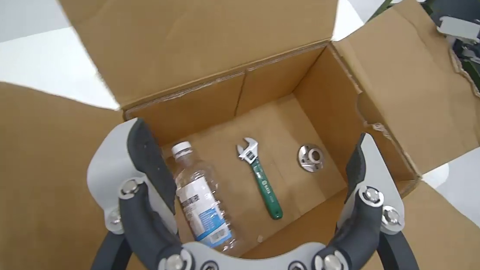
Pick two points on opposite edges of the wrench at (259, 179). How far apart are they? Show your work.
Real size ≈ 13.3 cm
Edges: (247, 146), (273, 219)
Size in pixels = √((273 − 247)² + (219 − 146)²) = 77 px
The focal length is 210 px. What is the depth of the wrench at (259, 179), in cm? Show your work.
Depth = focal length × real size ÷ size in pixels = 210 × 13.3 ÷ 77 = 36.3 cm
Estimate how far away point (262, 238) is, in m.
0.342
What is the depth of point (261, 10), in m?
0.234
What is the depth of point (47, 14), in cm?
104.1
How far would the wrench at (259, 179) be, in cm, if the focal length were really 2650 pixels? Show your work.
Depth = focal length × real size ÷ size in pixels = 2650 × 13.3 ÷ 77 = 457.7 cm
